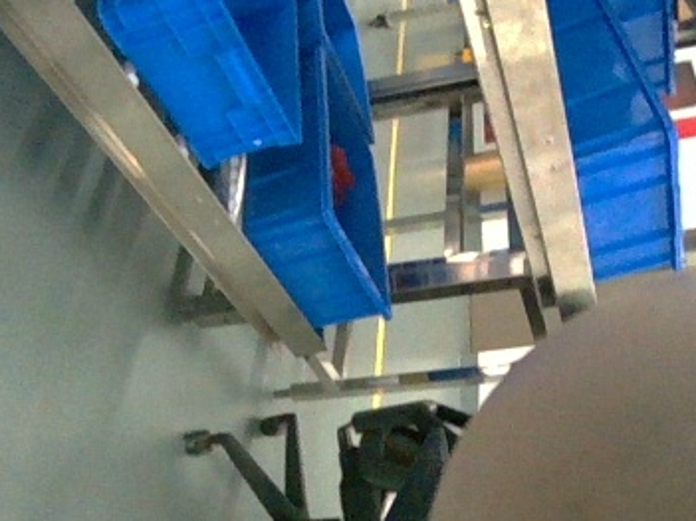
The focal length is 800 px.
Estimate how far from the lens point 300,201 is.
1.352 meters or so.
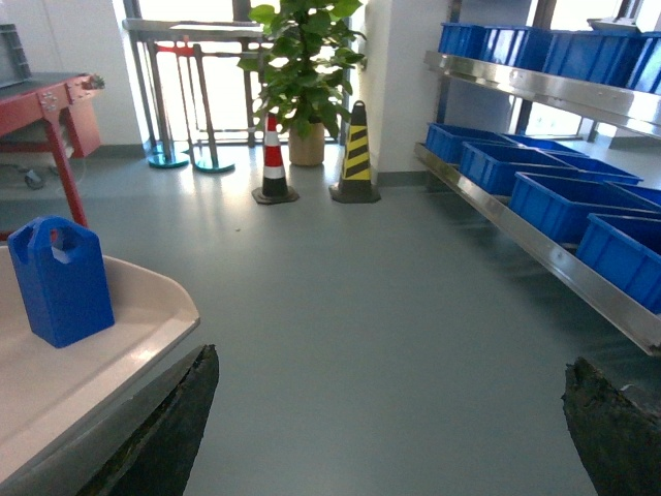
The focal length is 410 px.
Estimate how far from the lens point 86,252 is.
0.310 meters or so.
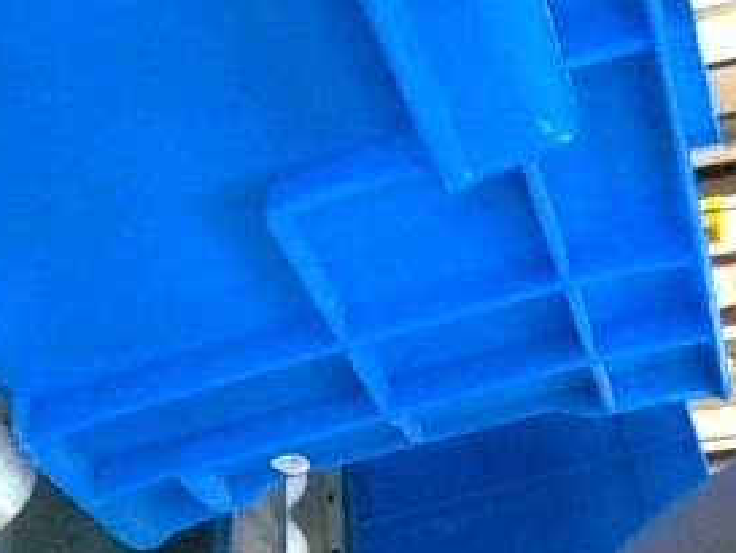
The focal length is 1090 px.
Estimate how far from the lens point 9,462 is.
0.291 meters or so.
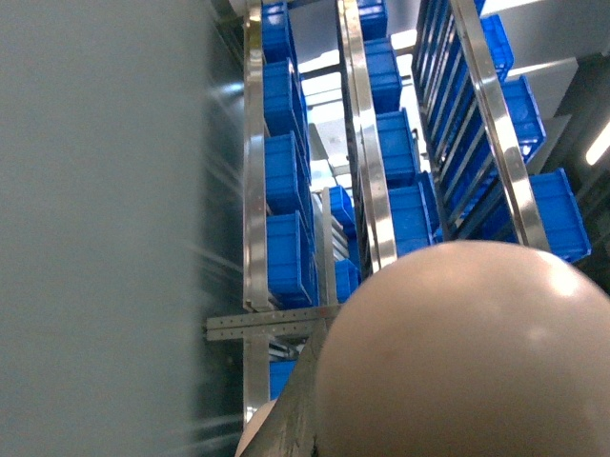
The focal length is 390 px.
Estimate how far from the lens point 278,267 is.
1.658 meters or so.
